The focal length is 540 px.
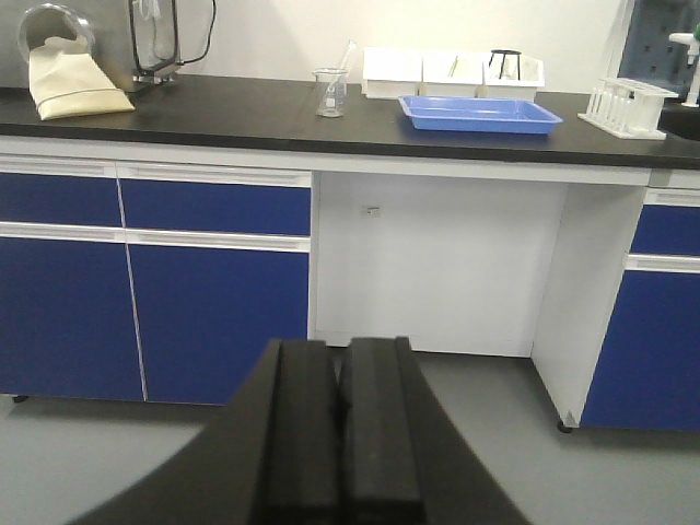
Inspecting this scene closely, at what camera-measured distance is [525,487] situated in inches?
48.53

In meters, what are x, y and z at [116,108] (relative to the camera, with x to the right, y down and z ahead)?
(-0.459, -0.277, 1.138)

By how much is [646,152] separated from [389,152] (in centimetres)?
48.7

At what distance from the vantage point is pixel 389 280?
155.5cm

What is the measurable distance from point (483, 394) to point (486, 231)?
1.501 ft

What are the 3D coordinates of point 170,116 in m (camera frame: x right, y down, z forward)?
(-0.349, -0.262, 1.143)

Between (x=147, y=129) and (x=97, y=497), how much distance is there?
0.778 meters

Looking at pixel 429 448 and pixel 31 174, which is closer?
pixel 429 448

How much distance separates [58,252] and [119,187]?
0.208 metres

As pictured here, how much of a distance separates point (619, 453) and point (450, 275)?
0.598m

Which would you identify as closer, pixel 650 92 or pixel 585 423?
pixel 650 92

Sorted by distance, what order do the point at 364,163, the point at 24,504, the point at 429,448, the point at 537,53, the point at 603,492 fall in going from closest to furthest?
the point at 429,448 → the point at 364,163 → the point at 24,504 → the point at 603,492 → the point at 537,53

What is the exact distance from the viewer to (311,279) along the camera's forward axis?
1.199m

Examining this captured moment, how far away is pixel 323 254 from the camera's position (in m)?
1.529

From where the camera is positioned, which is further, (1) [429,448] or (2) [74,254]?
(2) [74,254]

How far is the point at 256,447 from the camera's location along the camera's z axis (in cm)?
7.5

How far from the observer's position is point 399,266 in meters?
1.533

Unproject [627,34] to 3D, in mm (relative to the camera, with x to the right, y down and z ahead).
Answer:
(844, -599, 1576)

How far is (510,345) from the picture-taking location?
1.625 meters

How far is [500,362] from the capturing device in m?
1.650

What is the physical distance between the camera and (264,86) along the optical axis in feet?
5.074

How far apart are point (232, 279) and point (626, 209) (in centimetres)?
83.8

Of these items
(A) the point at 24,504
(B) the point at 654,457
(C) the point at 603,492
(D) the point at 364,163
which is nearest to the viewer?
(D) the point at 364,163
